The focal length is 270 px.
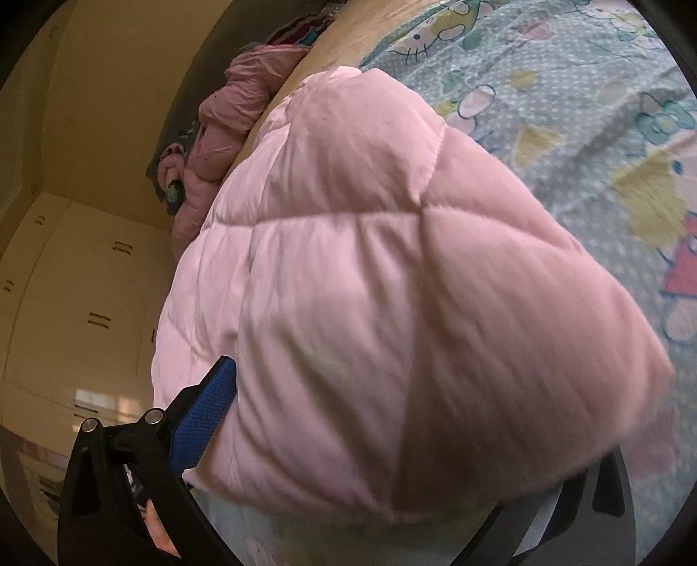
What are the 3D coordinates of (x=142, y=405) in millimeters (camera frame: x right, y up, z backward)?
(-1593, -937, -1464)

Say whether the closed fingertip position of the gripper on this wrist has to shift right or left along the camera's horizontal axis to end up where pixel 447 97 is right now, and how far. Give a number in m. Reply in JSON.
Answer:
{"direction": "right", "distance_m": 0.072}

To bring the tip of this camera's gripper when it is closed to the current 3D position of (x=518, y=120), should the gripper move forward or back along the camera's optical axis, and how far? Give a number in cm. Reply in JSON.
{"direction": "back", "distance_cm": 2.8}

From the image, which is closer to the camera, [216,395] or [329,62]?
[216,395]

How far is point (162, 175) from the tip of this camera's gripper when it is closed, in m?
1.685

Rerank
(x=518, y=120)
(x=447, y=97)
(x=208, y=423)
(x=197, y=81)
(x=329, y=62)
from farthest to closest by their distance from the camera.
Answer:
(x=197, y=81)
(x=329, y=62)
(x=447, y=97)
(x=518, y=120)
(x=208, y=423)

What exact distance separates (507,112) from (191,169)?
145.1cm

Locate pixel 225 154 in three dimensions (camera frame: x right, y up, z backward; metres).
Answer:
(-0.564, 0.610, -1.047)

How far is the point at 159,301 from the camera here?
2.004 metres

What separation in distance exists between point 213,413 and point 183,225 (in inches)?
58.59

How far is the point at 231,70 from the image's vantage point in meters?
0.765

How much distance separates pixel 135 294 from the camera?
6.061 feet

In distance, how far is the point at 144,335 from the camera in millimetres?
1763

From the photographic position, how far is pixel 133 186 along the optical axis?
70.24 inches

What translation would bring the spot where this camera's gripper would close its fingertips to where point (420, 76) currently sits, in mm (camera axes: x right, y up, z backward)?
(64, 221, -47)

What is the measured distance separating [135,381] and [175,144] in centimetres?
175.4

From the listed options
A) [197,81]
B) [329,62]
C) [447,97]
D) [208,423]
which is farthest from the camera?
[197,81]

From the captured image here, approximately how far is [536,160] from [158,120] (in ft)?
7.733

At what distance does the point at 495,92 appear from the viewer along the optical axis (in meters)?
0.115

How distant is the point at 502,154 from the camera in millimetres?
108

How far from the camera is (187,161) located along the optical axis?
115.1cm

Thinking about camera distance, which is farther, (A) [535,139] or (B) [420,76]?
(B) [420,76]

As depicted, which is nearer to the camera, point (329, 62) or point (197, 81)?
point (329, 62)

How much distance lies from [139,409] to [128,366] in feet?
1.161

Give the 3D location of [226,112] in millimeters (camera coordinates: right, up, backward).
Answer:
(-510, 730, -871)

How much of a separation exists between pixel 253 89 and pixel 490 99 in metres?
1.078

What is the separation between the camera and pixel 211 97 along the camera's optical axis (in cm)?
84.8
